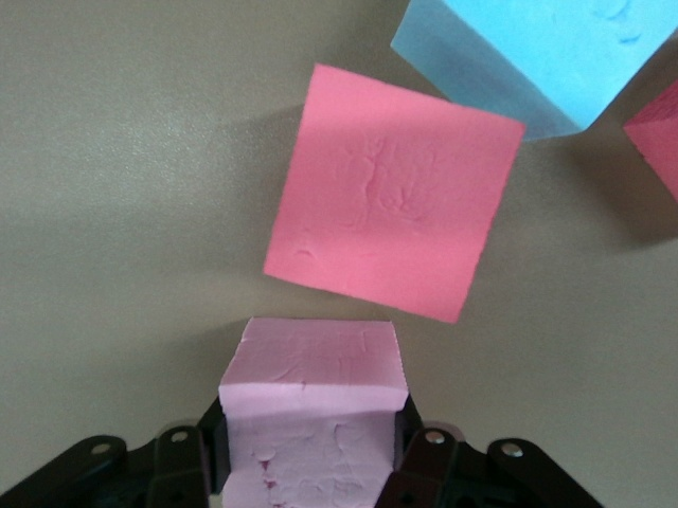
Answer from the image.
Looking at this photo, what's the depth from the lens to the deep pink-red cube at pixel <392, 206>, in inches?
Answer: 4.5 inches
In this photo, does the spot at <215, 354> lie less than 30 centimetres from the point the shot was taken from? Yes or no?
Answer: yes
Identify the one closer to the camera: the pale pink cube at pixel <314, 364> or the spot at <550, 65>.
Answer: the spot at <550, 65>
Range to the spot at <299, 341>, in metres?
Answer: 0.156 metres
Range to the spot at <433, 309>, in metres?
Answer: 0.121 metres
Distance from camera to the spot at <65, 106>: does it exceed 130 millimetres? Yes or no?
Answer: yes
